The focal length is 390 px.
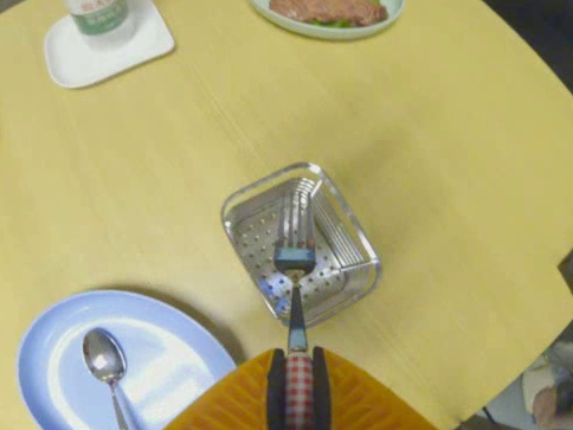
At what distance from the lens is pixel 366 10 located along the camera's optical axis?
37.3cm

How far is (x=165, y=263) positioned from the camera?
31.9cm

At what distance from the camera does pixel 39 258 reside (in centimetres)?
30.4

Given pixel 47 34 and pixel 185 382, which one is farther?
pixel 47 34

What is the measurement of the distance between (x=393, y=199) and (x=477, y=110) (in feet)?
0.560

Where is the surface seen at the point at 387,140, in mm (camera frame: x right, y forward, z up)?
(100, 369, 85)

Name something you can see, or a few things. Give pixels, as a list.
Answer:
- fork [294,264]
- wire cutlery holder [351,282]

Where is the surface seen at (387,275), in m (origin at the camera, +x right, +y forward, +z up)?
(0.090, 0.335, -0.063)

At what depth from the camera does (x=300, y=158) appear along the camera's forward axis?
1.168 feet

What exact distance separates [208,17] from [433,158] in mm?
309

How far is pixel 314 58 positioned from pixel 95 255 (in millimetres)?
316

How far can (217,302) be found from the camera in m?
0.316

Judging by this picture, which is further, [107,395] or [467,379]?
[467,379]

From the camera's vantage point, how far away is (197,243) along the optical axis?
1.072ft

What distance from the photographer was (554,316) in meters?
0.331

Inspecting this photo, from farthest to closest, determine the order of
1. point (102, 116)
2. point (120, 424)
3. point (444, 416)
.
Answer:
point (102, 116), point (444, 416), point (120, 424)

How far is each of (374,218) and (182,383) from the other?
0.237m

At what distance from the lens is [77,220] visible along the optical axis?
0.317 m
